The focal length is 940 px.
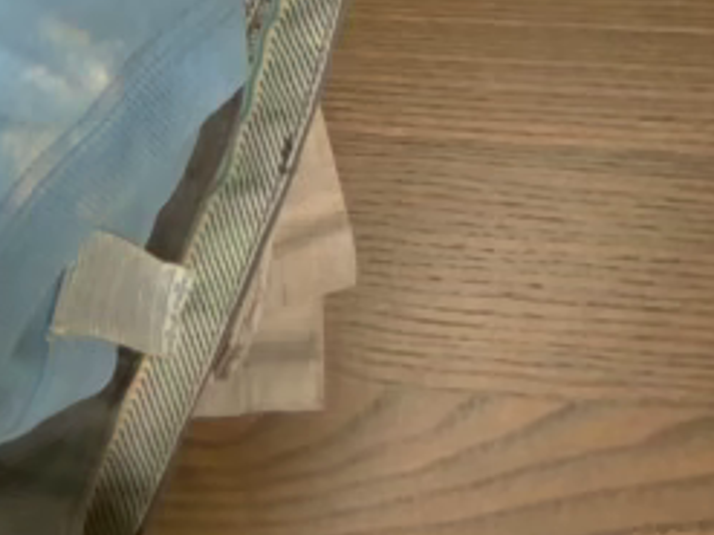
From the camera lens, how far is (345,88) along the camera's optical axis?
0.34 meters

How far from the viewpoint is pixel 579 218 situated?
34.7cm

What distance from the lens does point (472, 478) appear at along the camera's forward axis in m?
0.34

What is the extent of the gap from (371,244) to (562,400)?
87mm

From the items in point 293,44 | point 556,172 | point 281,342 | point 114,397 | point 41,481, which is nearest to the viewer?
point 41,481

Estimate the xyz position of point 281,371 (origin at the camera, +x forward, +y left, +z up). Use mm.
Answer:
(322, 27, -36)

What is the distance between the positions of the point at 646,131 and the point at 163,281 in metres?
0.19

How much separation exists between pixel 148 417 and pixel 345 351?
0.304ft

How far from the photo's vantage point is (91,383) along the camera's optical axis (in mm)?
230

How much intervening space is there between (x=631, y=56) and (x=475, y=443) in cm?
14.8

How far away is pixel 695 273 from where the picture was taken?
0.35 meters

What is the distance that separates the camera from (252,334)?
31.4 centimetres

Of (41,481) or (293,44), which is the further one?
(293,44)

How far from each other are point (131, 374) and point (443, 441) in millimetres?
132

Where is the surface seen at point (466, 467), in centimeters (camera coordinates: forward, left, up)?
(34.1, -3.7, -7.1)

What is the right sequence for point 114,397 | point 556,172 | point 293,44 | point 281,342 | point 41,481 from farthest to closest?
1. point 556,172
2. point 281,342
3. point 293,44
4. point 114,397
5. point 41,481

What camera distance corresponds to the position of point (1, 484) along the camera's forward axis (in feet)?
0.73

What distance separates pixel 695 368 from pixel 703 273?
1.33 inches

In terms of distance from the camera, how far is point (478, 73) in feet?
1.13

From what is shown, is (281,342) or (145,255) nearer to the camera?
(145,255)

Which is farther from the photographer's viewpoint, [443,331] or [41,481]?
[443,331]

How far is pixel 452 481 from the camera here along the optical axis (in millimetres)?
340

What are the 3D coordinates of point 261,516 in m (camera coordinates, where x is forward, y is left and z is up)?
(0.333, 0.035, -0.089)
